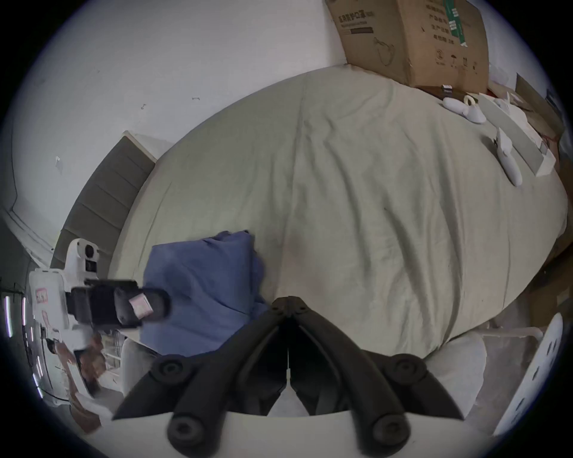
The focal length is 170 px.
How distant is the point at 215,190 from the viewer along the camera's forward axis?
35.6 cm

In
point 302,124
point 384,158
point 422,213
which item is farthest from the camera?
point 302,124

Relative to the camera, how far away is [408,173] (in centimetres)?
20.0

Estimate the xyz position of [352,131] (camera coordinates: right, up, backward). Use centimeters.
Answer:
(13.0, 19.2, -28.2)

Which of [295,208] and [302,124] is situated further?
[302,124]

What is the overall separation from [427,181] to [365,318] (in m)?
0.204

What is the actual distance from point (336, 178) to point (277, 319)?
0.719ft

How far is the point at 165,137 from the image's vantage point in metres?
0.903

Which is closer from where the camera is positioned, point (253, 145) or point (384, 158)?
point (384, 158)

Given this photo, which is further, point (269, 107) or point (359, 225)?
point (269, 107)

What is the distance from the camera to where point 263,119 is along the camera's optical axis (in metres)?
0.460

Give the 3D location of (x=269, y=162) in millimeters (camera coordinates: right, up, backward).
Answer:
(-34, 134, -322)

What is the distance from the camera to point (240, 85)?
2.420 feet

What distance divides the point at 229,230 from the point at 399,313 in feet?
0.868

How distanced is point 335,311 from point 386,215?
12.9 centimetres

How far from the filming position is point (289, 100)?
48.0 centimetres

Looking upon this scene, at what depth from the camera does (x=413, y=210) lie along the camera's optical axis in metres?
0.175

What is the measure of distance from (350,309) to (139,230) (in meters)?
0.705

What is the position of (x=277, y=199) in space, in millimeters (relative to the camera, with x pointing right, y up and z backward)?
(-15, 48, -266)

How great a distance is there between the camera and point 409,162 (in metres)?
0.205

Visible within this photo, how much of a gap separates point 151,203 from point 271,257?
61.9 cm

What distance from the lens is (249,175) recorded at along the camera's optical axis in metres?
0.328

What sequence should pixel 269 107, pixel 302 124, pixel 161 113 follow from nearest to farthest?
pixel 302 124
pixel 269 107
pixel 161 113
